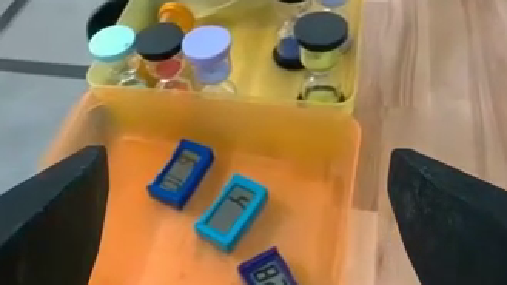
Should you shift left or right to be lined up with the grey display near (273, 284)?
right
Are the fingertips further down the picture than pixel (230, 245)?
no
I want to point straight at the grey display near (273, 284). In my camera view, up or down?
down
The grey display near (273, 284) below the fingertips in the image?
yes
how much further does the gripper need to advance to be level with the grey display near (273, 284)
20.2 centimetres
